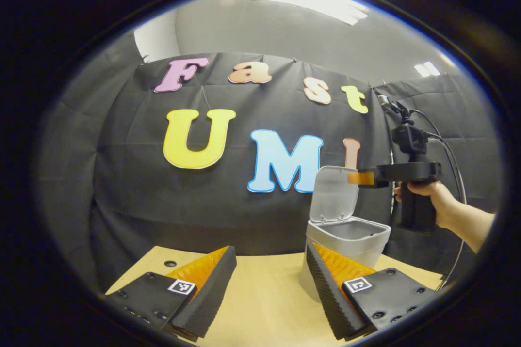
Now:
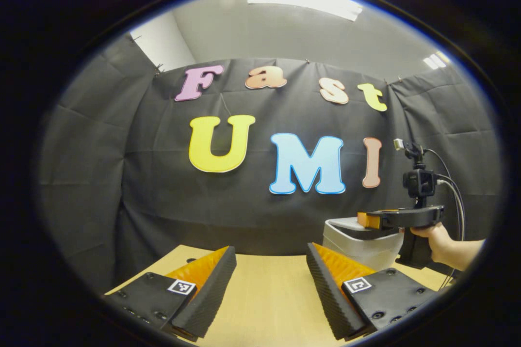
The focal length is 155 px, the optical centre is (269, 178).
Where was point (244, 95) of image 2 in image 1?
[226, 89]
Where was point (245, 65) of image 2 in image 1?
[231, 59]
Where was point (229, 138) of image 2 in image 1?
[207, 133]
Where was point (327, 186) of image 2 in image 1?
[306, 185]
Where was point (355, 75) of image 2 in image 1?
[340, 76]
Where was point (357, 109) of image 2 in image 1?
[339, 110]
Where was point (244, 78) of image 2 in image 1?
[228, 72]
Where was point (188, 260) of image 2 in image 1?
[166, 263]
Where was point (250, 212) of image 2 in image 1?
[227, 211]
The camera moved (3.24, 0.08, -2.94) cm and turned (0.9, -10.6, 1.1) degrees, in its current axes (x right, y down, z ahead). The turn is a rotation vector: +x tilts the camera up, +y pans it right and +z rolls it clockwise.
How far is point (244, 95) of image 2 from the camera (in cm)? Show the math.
Match in image 1: (226, 89)
Lens distortion: too large to triangulate
Estimated depth ≈ 79.4 cm
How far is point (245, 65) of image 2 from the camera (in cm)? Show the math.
Match in image 1: (231, 59)
Lens distortion: too large to triangulate
Estimated depth ≈ 81.3 cm
